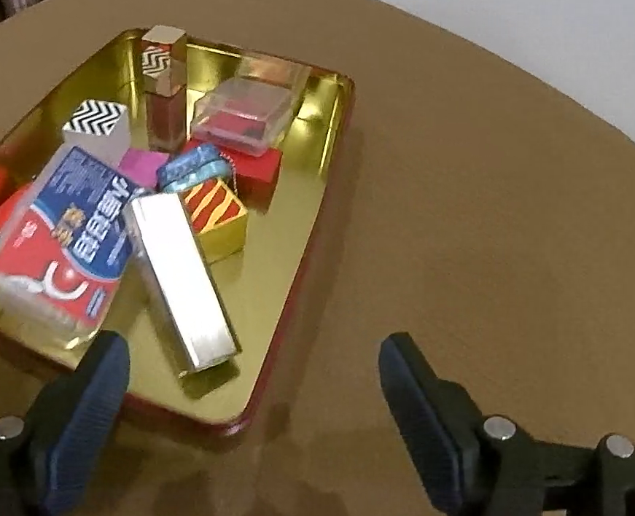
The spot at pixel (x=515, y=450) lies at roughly 3 inches from the camera.
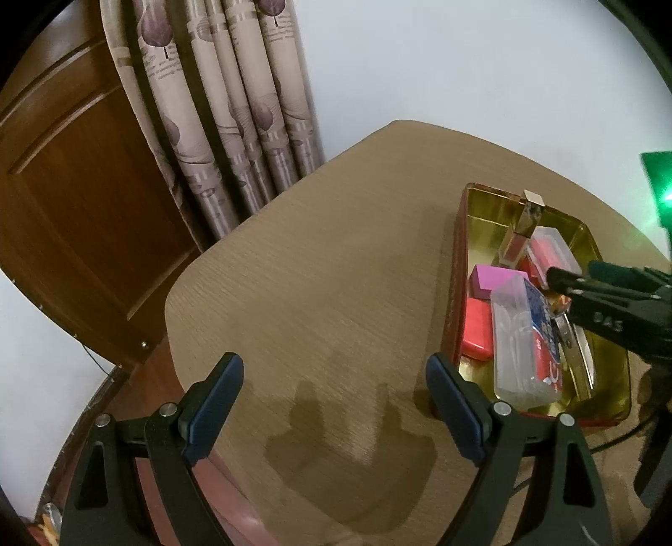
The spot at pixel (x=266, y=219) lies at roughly 12 inches from the camera.
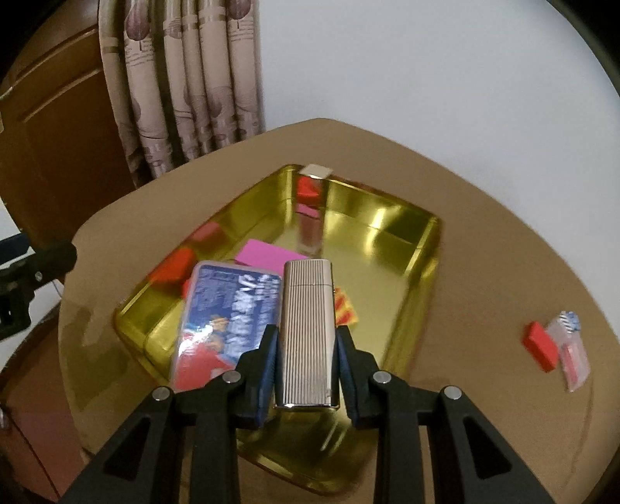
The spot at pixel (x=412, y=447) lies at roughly 2 inches from the camera.
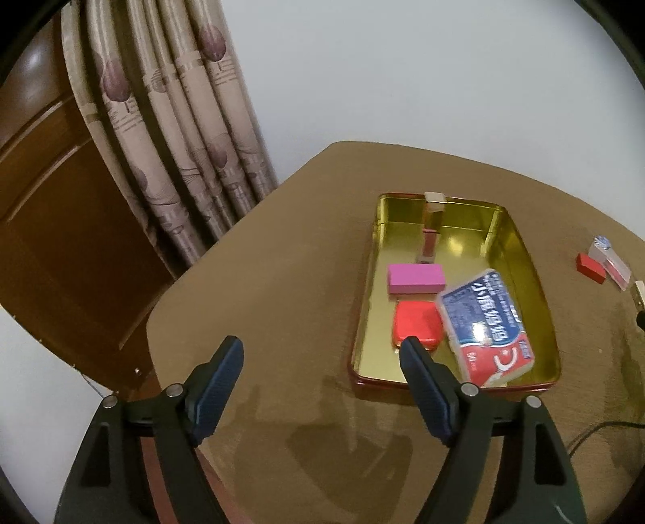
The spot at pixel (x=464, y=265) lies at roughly 10 inches from the camera.
